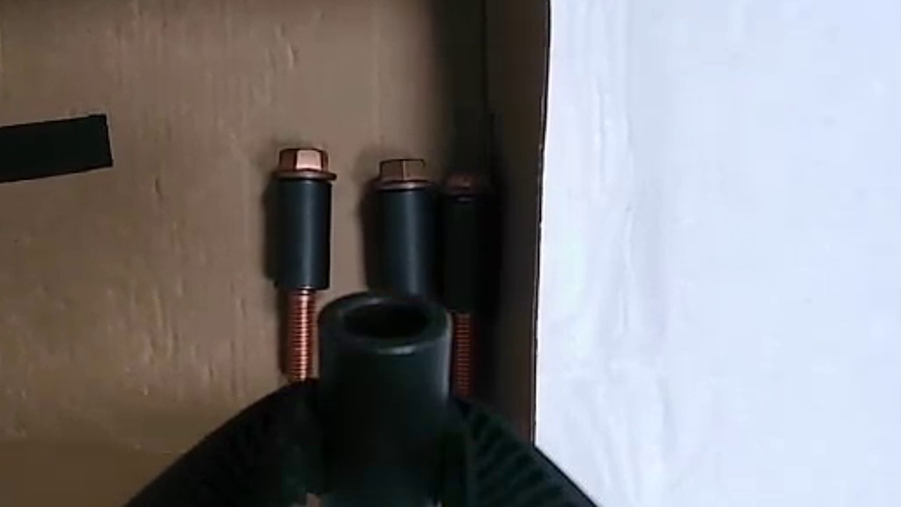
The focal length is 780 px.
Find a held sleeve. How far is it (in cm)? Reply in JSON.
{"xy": [385, 352], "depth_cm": 11.6}
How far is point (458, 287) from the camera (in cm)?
23.4
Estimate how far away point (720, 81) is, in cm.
24.4
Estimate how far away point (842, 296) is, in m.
0.247
